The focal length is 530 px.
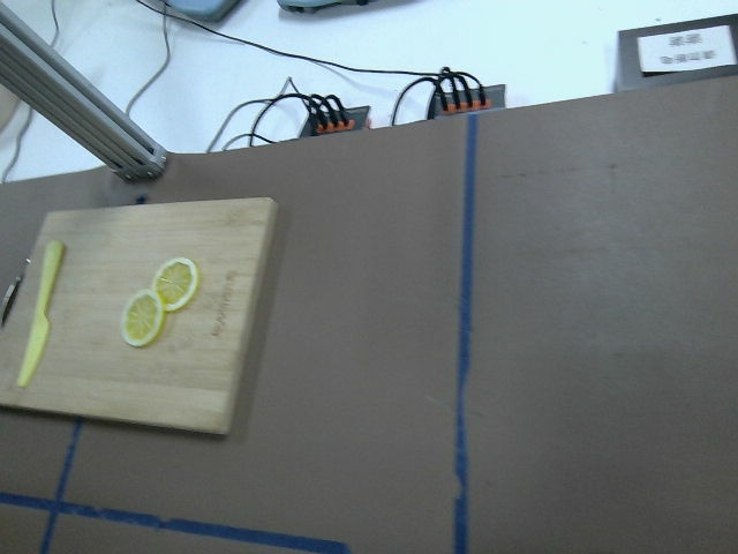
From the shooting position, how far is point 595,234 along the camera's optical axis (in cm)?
45.9

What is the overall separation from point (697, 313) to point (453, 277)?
19.4 centimetres

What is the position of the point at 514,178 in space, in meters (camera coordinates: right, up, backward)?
(0.141, 0.094, -0.520)

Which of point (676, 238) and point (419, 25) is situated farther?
point (419, 25)

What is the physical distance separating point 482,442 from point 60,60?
57.4 centimetres

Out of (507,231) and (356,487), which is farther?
(507,231)

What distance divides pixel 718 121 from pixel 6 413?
0.85 metres

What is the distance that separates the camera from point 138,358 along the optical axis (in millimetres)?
597

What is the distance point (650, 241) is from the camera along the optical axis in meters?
0.44

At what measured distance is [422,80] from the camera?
73.7 cm

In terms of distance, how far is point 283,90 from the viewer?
88.4 cm

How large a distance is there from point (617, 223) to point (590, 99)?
145mm

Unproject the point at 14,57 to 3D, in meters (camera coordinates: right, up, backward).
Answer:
(-0.356, 0.218, -0.530)

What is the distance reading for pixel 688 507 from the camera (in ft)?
1.12

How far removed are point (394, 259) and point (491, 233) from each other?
0.10 m

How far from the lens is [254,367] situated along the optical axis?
532 mm

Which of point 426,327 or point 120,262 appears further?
point 120,262

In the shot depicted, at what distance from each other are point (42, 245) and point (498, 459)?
68.8cm

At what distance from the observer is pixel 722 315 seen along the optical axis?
1.272ft

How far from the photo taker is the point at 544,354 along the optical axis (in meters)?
0.43

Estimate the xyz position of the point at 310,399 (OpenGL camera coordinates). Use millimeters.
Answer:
(-54, -112, -478)

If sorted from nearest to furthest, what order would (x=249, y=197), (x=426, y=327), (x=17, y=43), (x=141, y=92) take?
(x=426, y=327)
(x=17, y=43)
(x=249, y=197)
(x=141, y=92)

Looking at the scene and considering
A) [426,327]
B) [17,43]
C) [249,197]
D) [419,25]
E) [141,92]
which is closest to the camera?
[426,327]
